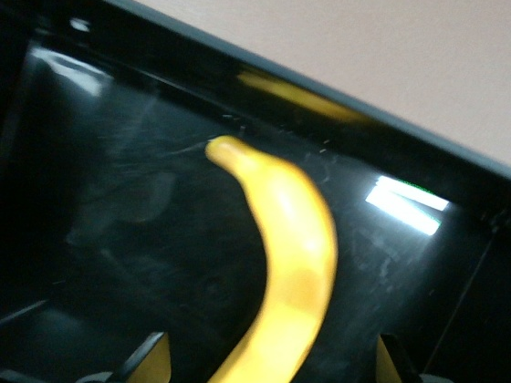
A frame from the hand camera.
[request] how should u move the fingers to reach the banana seen at <282, 289> (side, height, depth)
(Unit: millimetres)
[reply] 4 to the right; 25 up; 22 forward
